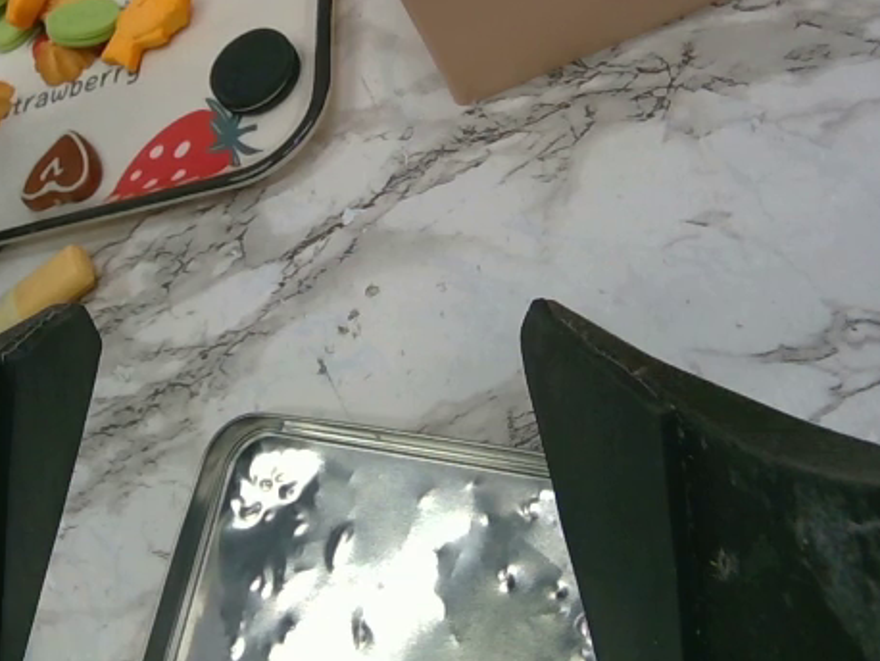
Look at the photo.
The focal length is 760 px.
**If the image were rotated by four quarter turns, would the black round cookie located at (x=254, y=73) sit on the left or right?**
left

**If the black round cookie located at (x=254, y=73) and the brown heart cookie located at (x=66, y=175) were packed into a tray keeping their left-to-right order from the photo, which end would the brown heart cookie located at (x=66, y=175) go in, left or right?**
left

